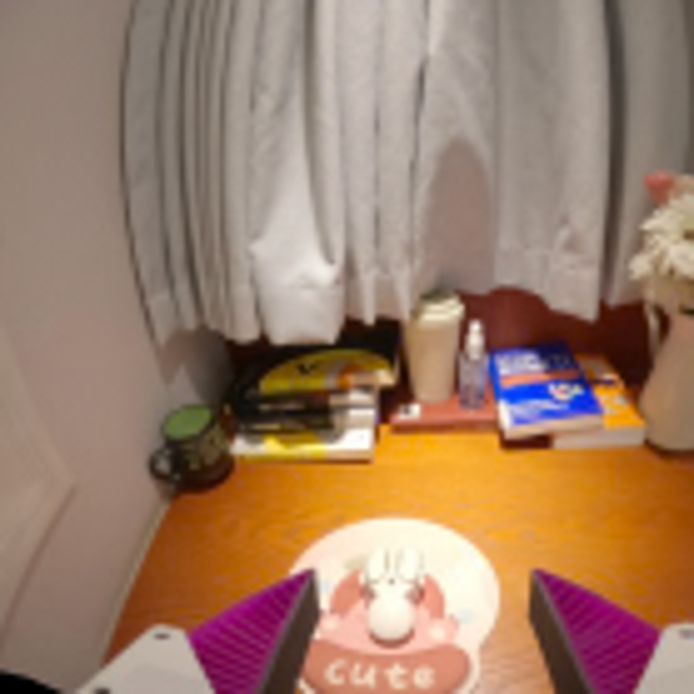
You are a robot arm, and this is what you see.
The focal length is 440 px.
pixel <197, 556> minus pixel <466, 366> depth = -11.7 centimetres
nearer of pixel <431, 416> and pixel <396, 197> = pixel <396, 197>
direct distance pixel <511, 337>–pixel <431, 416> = 21.8 centimetres
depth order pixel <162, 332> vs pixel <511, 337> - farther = pixel <511, 337>
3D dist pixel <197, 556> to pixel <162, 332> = 30.4 centimetres
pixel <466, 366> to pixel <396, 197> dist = 25.8 centimetres
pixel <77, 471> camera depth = 40.6 centimetres
